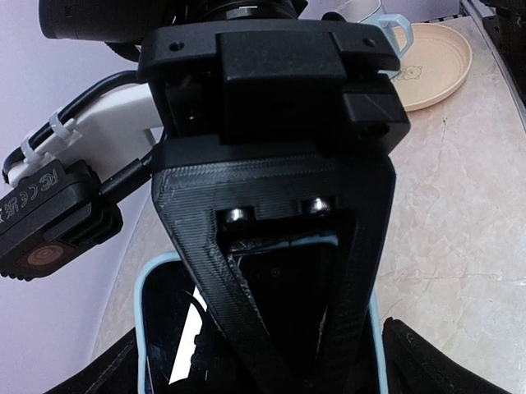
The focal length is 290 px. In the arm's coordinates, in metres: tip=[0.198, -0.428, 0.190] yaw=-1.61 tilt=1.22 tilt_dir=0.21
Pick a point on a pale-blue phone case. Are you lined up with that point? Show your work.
Pale-blue phone case: pixel (157, 324)
Going straight down, the gripper lands at: (267, 341)
Error right in the image: about -0.018 m
Error up in the image: about 0.001 m
Image right, in the arm's axes = (cos(yaw), sin(yaw)) = (cos(-1.61), sin(-1.61)) = (-0.039, -0.999)
Image up, in the arm's axes = (-sin(yaw), cos(yaw)) = (0.999, -0.039)
Move = error right * image right + error up * image up = -0.018 * (-0.039, -0.999) + 0.001 * (0.999, -0.039) = (0.002, 0.018) m
New position = tip + move = (0.198, -0.428) + (0.002, 0.018) = (0.200, -0.410) m
Distance to move = sqrt(0.002^2 + 0.018^2) = 0.018 m
Lined up (within 0.02 m)? 0.018 < 0.02, so yes
